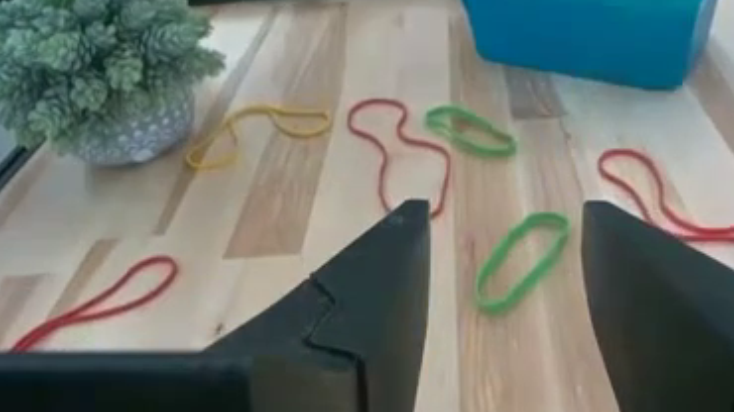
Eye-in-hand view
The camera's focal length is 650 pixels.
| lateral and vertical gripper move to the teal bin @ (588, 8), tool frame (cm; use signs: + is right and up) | (8.7, -3.5) |
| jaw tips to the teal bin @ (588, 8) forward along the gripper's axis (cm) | 35.5 |
